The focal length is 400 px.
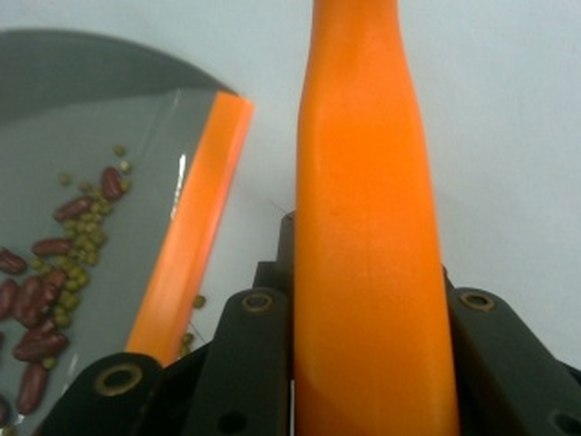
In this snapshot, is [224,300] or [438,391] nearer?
[438,391]

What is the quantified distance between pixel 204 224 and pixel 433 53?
13.2 cm

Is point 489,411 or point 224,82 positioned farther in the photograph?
point 224,82

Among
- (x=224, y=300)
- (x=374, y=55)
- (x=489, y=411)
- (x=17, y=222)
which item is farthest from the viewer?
(x=17, y=222)

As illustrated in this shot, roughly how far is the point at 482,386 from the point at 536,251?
10.7 cm

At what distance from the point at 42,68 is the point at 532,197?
0.238 metres

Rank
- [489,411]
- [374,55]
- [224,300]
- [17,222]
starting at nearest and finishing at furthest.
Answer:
[489,411], [374,55], [224,300], [17,222]

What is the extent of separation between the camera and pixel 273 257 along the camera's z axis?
6.04 inches

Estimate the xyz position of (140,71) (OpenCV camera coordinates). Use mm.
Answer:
(-73, -72, 197)

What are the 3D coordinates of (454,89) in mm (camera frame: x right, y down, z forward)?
(74, -58, 174)

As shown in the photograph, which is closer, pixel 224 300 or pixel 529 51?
pixel 224 300

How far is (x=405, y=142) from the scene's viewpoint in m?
0.076

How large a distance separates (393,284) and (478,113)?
13.3 cm

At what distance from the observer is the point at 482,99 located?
0.171 meters

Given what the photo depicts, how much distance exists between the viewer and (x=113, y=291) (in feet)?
0.512

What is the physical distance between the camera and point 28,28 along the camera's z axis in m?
0.217

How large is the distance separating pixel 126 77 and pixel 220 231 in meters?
0.098

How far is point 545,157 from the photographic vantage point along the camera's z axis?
15.8cm

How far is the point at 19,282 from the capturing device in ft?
0.526

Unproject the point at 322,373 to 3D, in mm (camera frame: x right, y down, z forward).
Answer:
(5, 25, 64)

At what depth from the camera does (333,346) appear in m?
0.065

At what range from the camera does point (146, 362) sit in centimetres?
6.6
